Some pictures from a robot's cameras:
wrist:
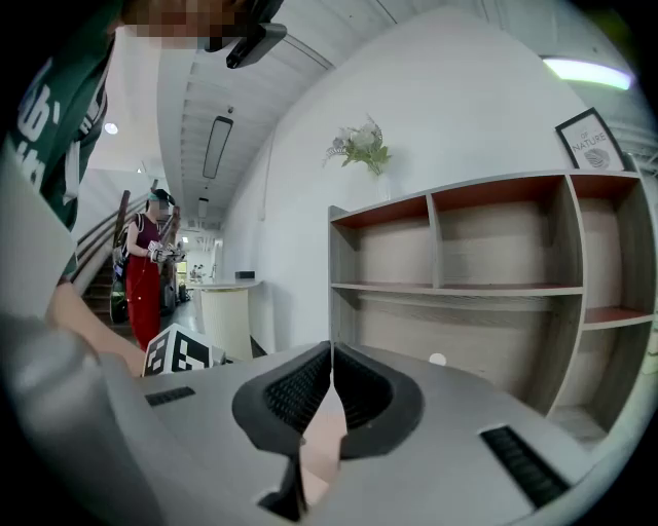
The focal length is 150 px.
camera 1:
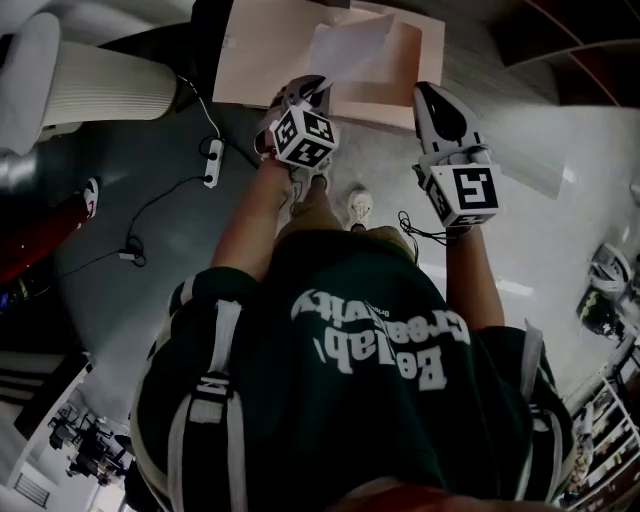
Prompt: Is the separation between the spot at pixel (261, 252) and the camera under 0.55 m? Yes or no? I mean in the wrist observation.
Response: no

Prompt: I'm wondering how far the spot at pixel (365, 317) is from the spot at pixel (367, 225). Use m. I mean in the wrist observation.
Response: 0.34

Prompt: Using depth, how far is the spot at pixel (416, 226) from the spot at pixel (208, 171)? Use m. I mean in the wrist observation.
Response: 2.69

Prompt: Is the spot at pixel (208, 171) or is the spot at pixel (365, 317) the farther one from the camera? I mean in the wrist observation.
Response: spot at pixel (208, 171)

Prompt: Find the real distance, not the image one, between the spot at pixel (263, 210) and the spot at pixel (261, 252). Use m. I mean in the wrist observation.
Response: 0.41

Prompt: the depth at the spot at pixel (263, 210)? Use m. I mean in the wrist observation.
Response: 1.37

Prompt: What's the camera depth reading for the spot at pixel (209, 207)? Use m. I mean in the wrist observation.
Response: 3.33

